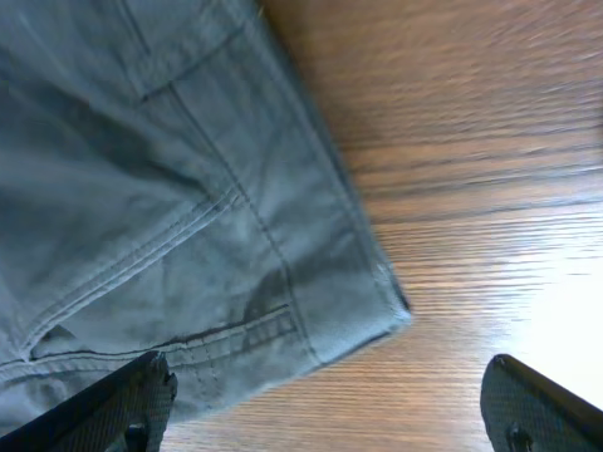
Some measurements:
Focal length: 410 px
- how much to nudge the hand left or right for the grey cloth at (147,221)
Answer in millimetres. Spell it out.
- sixty-eight millimetres left
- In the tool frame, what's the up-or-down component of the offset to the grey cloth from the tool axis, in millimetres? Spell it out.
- eight millimetres up
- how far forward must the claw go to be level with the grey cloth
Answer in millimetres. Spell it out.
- sixty-nine millimetres
